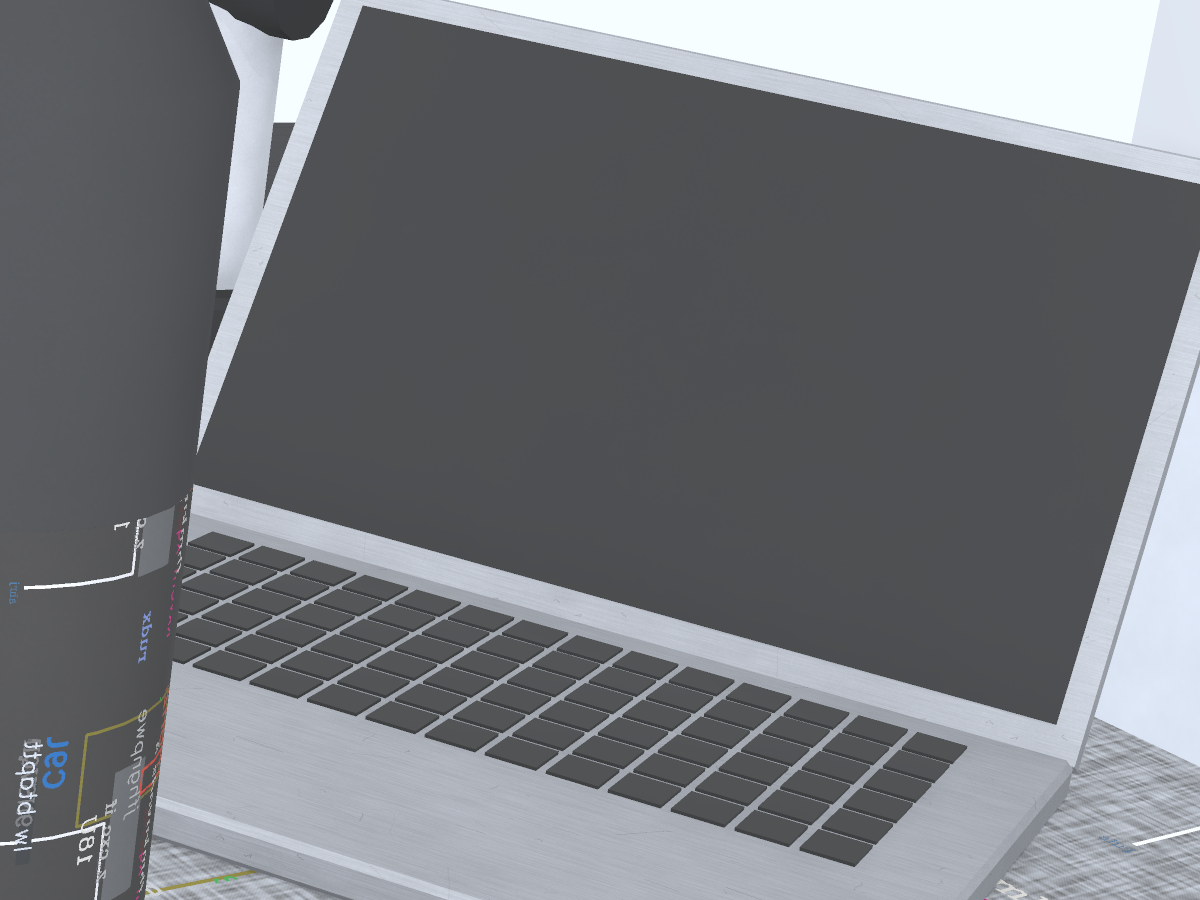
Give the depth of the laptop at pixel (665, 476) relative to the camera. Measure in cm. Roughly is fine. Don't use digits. ninety-eight centimetres
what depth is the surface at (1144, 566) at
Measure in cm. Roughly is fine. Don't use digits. two hundred eighty-seven centimetres
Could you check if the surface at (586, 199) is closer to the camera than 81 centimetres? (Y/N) N
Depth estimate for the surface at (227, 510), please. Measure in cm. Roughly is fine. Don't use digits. one hundred two centimetres
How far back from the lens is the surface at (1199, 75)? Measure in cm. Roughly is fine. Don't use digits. two hundred eighty-seven centimetres
